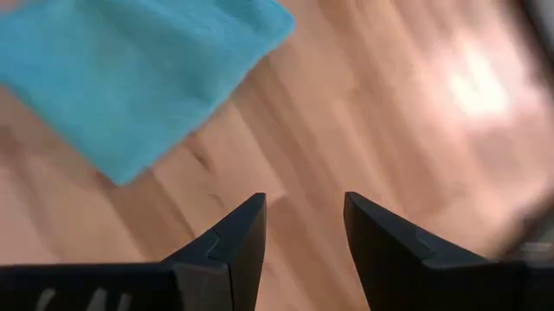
Depth estimate for the surface at (21, 247), please.

The distance between the lens and the surface at (21, 247) is 0.209 metres.

What distance separates the surface at (369, 238) from the camera?

The z-distance from the camera to the surface at (369, 238) is 0.082 metres.

Please tell me the depth of the surface at (233, 298) as seen from the camera.

From where the picture was taken, the surface at (233, 298) is about 0.060 metres away.

Report the depth value at the surface at (385, 243).

The surface at (385, 243) appears at a camera distance of 0.072 metres.

Which one is less deep in the scene, the surface at (191, 235) or the surface at (513, 79)?

In the comparison between the surface at (191, 235) and the surface at (513, 79), the closer to the camera is the surface at (191, 235).

How far from the camera would you say the surface at (442, 47) is?

The surface at (442, 47) is at a depth of 0.344 metres.

